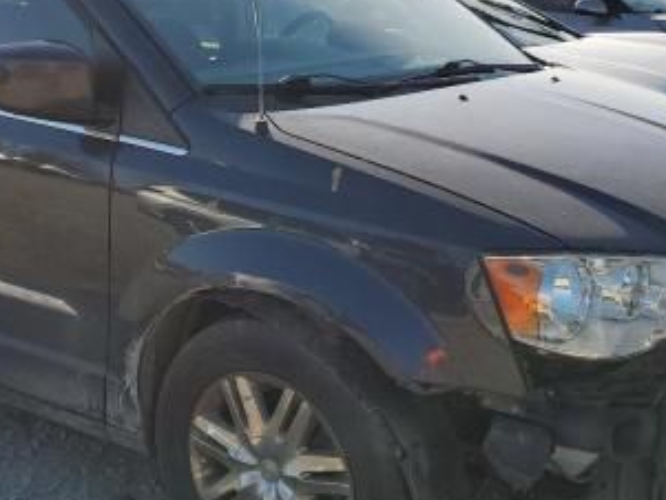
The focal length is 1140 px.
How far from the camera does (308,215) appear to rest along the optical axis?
2727 mm

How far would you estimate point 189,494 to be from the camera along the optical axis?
308 cm

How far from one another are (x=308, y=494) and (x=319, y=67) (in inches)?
50.1

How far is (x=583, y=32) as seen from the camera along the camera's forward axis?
29.3 ft

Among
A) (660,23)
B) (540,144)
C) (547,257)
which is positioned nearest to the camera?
(547,257)

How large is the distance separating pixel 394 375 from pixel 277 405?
1.25ft

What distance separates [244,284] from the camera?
2780 mm

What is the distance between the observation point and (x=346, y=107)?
313 centimetres

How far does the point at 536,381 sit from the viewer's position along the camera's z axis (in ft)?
8.35

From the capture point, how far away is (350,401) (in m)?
2.68

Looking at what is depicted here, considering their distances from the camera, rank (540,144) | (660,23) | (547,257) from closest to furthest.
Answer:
(547,257) → (540,144) → (660,23)

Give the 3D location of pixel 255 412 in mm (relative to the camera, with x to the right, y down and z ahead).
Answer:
(-197, 413, 2883)

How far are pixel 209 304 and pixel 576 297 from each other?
965 mm

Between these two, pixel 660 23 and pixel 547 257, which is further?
pixel 660 23

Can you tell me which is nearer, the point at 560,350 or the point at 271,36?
the point at 560,350

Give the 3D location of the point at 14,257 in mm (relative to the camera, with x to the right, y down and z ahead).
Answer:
(-940, 23, 3299)

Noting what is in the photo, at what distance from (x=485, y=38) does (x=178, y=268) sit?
1.73m

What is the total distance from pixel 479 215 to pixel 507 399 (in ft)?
1.35

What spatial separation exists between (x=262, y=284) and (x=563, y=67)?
1876 mm

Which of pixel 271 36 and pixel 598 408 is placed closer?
pixel 598 408

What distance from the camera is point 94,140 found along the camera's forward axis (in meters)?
3.08

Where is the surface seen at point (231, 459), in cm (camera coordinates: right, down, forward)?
(-26, 54, 295)

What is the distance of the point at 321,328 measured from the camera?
275 cm
